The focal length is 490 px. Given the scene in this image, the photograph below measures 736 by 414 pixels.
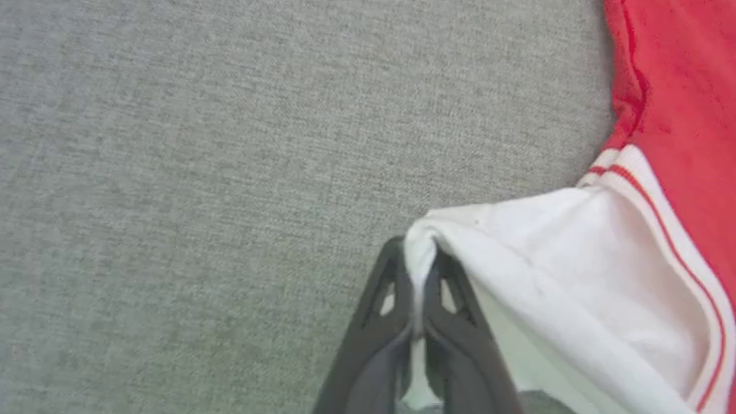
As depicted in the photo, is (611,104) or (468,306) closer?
(468,306)

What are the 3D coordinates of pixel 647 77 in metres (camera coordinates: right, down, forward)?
(0.095, -0.044, 0.160)

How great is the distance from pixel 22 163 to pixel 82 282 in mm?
37

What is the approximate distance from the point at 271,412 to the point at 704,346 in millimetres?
119

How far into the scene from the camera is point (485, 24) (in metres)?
0.16

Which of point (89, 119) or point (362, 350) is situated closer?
point (362, 350)

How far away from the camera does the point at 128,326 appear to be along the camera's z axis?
0.12 metres

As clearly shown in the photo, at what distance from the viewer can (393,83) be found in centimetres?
15.1

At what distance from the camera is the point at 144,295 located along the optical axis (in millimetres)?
125

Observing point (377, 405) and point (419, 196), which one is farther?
point (419, 196)

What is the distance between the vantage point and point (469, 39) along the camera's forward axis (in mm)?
160

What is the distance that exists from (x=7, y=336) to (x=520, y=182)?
0.14 m

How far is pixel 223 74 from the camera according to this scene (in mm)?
146

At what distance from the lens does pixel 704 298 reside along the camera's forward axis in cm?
13.2

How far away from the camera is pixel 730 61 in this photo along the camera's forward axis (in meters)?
0.17

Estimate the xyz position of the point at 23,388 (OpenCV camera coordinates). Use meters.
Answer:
(-0.081, 0.043, 0.117)

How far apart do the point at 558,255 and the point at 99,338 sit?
121mm

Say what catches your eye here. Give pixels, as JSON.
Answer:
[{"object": "white cloth", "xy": [561, 274]}]
